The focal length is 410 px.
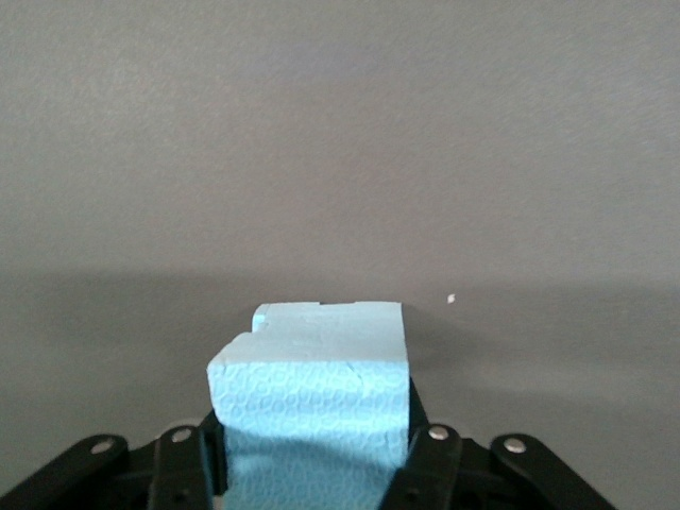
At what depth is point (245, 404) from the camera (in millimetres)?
124

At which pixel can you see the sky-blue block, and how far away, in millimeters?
(318, 404), 122 millimeters

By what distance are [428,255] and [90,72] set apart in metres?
0.163

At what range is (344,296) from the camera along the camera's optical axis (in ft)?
0.589

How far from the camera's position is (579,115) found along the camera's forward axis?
16.1 centimetres

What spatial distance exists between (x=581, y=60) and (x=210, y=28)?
0.148 meters

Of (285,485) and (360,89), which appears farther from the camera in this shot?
(360,89)

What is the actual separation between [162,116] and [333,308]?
109mm

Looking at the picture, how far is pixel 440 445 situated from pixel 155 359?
0.460 ft

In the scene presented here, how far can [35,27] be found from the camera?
0.565 feet

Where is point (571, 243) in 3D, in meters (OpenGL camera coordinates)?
(0.094, 0.005, -0.169)

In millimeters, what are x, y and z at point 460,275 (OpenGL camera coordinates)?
(50, -8, -174)

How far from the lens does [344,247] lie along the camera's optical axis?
176 millimetres

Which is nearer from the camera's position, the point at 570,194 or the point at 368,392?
the point at 368,392

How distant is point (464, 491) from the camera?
0.096 meters

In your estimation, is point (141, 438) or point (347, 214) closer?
point (347, 214)

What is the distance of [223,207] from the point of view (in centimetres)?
17.8

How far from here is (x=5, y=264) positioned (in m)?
0.190
